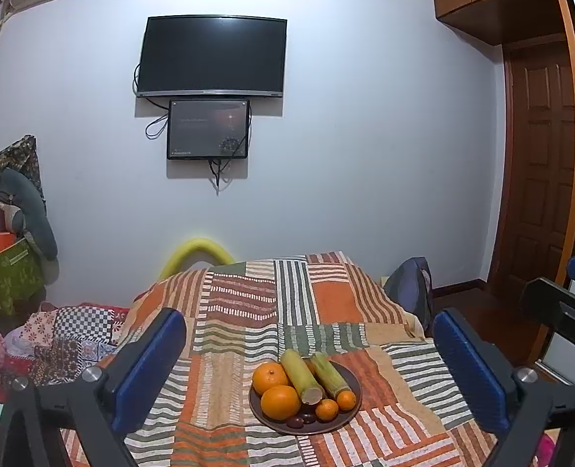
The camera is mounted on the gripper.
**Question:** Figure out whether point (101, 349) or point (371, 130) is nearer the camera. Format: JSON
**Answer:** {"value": "point (101, 349)"}

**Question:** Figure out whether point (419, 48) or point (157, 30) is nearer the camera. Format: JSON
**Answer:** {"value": "point (157, 30)"}

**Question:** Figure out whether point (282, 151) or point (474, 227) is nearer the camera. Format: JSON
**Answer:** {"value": "point (282, 151)"}

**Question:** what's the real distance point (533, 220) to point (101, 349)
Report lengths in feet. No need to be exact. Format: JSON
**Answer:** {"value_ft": 8}

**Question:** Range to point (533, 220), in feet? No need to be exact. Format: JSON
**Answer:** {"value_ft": 5}

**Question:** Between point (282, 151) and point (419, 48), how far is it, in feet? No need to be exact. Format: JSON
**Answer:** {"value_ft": 4}

